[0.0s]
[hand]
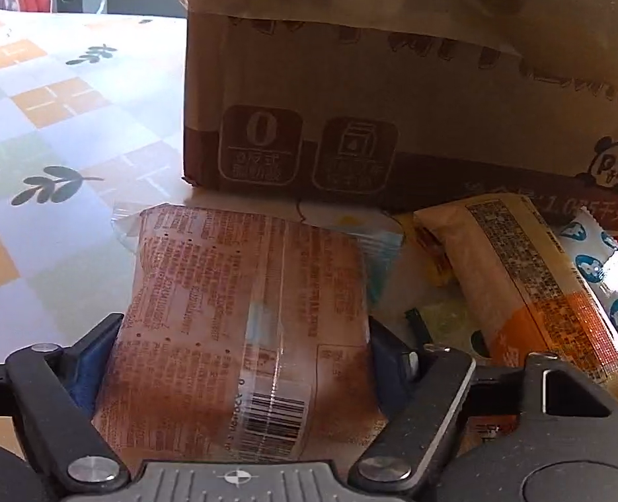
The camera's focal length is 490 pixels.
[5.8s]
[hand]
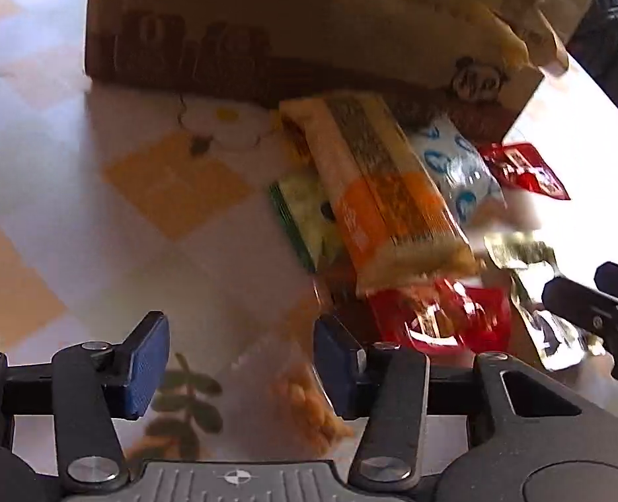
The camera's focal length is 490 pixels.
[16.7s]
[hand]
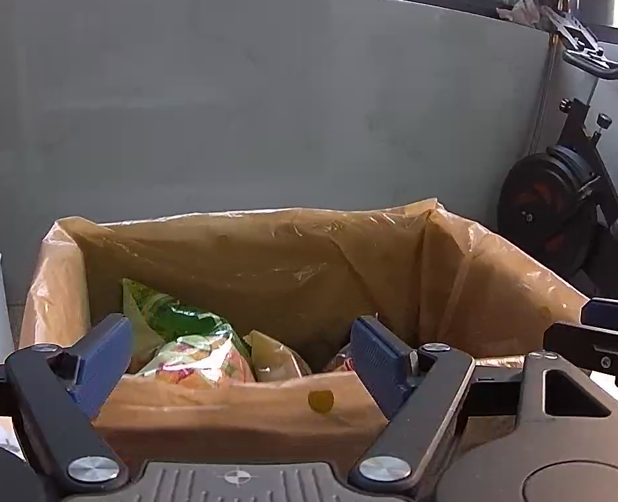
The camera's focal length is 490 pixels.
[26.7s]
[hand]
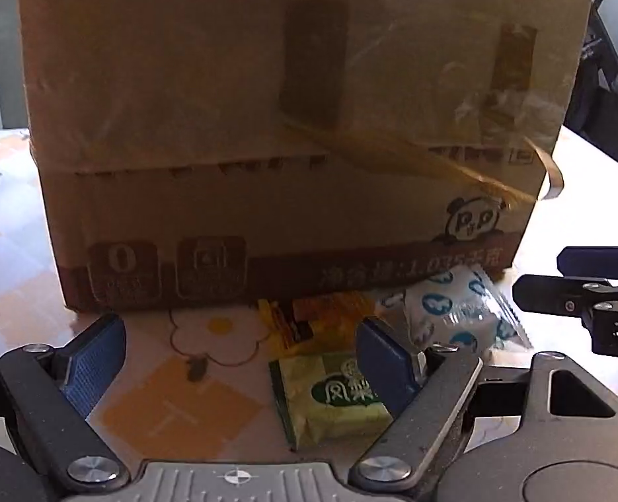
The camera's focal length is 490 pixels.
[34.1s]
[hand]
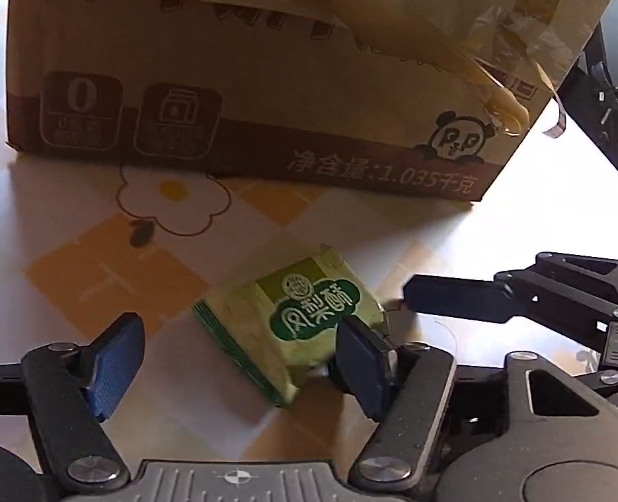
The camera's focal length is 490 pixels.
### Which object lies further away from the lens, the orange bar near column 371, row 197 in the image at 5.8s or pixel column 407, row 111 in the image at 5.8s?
pixel column 407, row 111 in the image at 5.8s

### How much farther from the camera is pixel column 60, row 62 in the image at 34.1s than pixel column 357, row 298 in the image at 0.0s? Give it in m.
0.037 metres

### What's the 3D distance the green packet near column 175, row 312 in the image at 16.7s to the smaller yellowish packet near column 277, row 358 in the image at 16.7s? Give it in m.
0.075 metres

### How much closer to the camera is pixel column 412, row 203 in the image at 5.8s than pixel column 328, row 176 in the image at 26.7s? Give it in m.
0.032 metres

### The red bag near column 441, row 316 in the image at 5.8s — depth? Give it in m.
0.212 metres

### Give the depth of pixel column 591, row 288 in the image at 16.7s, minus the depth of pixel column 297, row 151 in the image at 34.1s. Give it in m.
1.249 metres

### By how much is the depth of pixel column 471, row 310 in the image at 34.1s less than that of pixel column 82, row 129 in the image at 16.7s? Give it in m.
1.014 metres

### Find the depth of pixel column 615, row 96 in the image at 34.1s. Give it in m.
1.127 metres

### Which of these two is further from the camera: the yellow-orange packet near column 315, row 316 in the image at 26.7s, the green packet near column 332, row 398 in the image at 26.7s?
the yellow-orange packet

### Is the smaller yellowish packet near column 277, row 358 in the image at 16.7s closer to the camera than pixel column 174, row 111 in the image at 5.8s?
no

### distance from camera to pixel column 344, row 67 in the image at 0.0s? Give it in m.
0.194 metres

